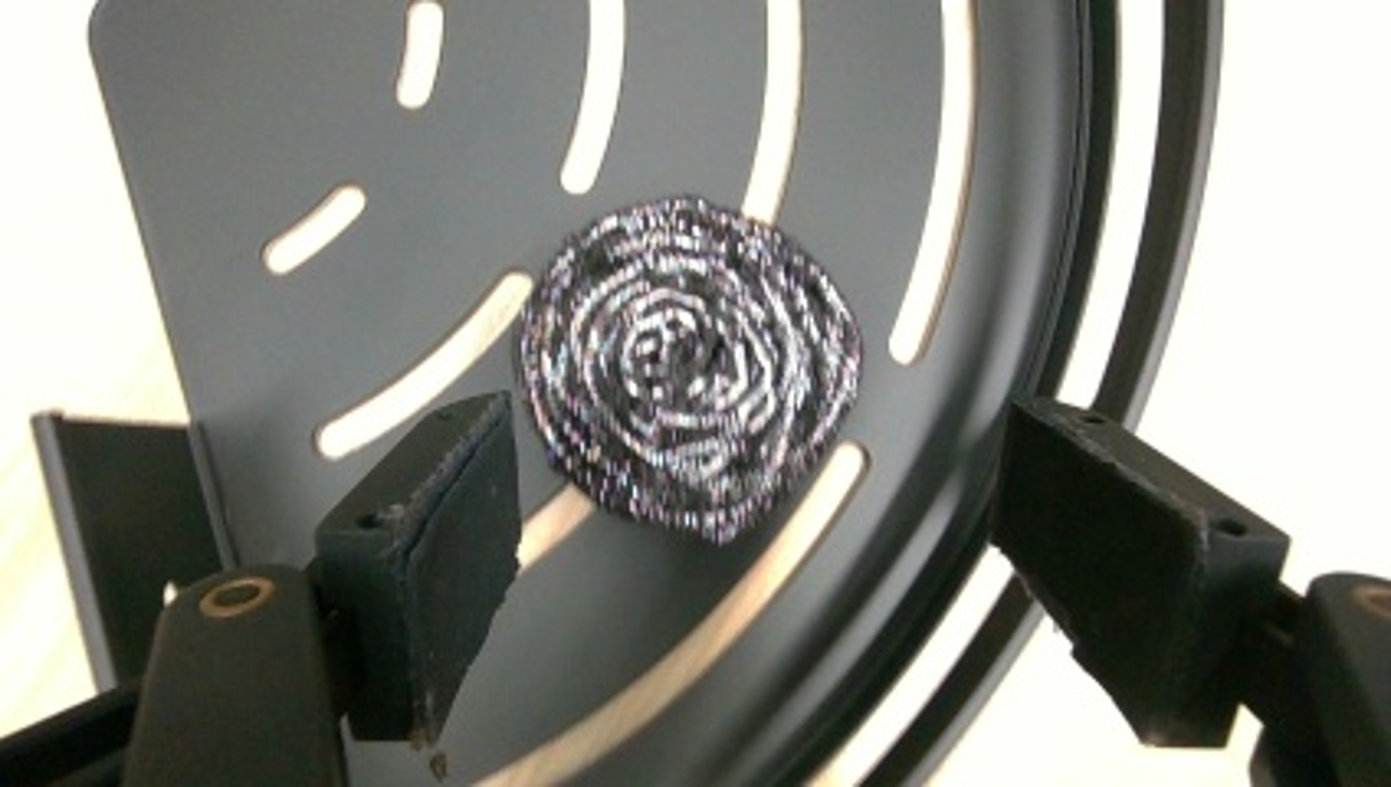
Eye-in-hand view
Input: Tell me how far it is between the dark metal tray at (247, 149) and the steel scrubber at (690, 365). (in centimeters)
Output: About 11.6cm
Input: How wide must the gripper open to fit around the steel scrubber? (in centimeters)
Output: About 5.5cm
